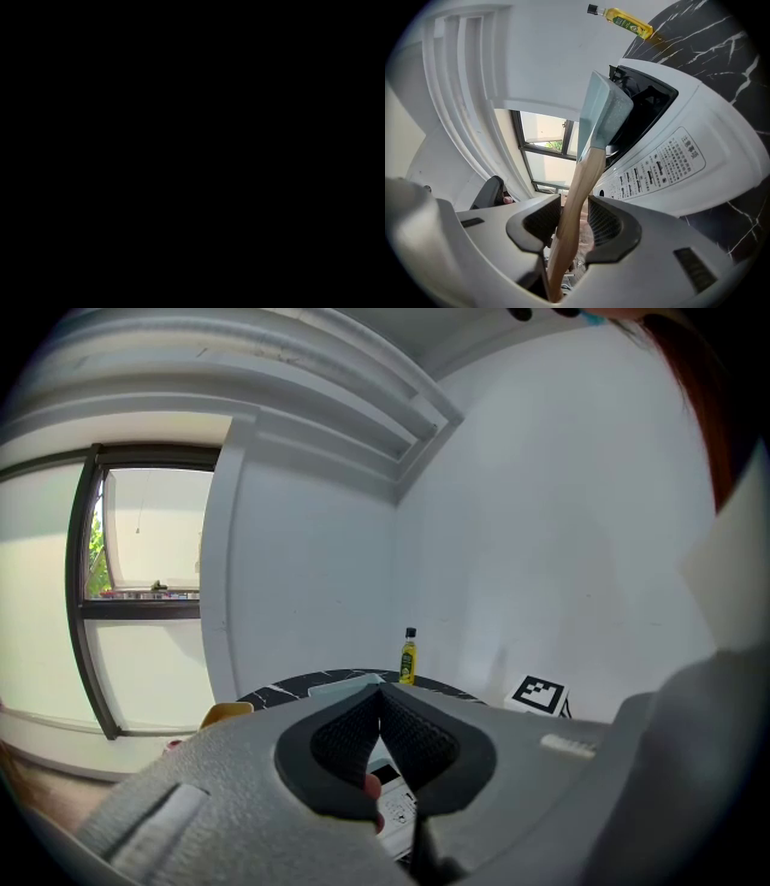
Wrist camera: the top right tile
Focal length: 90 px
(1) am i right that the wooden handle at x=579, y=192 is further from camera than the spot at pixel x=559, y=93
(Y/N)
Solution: N
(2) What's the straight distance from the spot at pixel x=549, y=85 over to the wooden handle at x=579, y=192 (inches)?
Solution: 36.6 inches
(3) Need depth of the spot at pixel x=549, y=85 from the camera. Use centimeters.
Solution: 71.0 centimeters
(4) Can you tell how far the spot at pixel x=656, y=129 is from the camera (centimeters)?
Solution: 7.6 centimeters
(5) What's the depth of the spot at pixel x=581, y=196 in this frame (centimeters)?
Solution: 10.0 centimeters
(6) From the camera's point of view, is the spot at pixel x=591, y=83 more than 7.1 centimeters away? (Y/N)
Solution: Y
